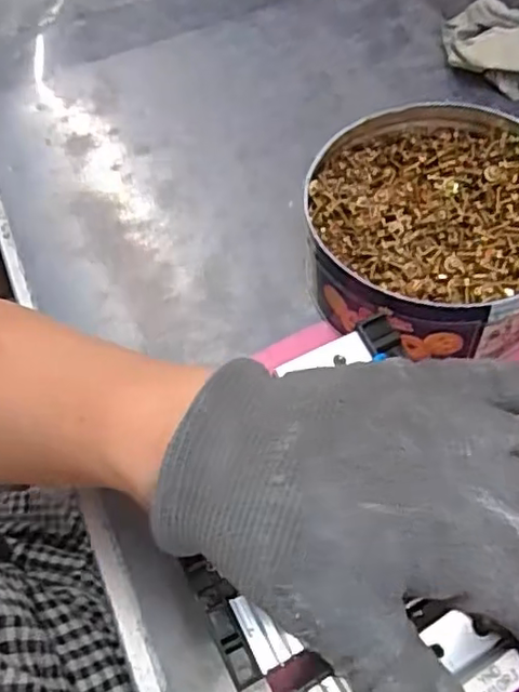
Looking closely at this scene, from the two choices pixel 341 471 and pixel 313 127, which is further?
pixel 313 127

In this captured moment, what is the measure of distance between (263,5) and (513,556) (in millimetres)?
513

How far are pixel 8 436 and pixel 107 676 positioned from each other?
135 millimetres

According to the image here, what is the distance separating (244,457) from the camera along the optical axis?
0.649ft

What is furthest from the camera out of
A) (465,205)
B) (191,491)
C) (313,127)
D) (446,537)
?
(313,127)

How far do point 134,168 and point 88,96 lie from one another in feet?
0.280

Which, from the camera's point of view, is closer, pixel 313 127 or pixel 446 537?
pixel 446 537

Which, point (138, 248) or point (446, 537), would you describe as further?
point (138, 248)

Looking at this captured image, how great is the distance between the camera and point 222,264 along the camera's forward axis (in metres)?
0.434

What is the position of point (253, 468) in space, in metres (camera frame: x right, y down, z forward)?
(-0.001, 0.035, 0.195)

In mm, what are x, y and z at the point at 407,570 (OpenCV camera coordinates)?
(39, 59, 178)

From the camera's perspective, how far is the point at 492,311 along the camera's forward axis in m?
0.330

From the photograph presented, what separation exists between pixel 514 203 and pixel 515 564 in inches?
10.19

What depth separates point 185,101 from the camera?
1.693ft

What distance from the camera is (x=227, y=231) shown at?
0.449 m

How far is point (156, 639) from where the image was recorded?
0.321 m

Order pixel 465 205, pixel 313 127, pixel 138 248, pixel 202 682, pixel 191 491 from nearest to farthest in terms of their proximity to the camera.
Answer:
pixel 191 491, pixel 202 682, pixel 465 205, pixel 138 248, pixel 313 127

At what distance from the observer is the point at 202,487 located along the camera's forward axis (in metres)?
0.198

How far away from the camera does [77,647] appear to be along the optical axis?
32.3cm

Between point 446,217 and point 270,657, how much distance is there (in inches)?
9.77

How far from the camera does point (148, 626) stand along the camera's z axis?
0.324 meters

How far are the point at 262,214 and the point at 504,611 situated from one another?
0.320 meters

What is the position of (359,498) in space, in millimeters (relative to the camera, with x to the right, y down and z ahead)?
(27, 41, 182)
